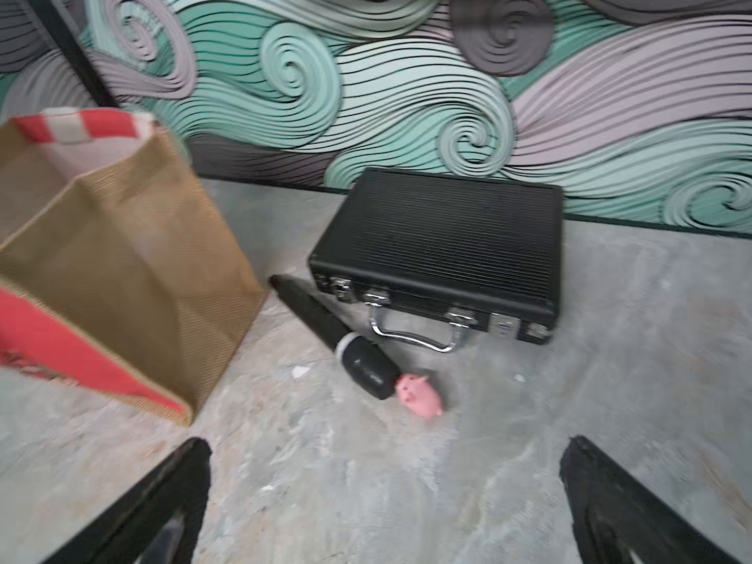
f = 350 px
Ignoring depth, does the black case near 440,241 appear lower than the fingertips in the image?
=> no
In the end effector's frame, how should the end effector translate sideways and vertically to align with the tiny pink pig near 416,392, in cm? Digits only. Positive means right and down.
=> (3.6, 18.3)
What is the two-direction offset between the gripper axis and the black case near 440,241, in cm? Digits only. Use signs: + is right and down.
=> (7.6, 9.5)
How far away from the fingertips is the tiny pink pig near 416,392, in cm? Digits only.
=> 27.1
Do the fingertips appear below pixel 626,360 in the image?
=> yes
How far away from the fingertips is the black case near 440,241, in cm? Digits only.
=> 36.4
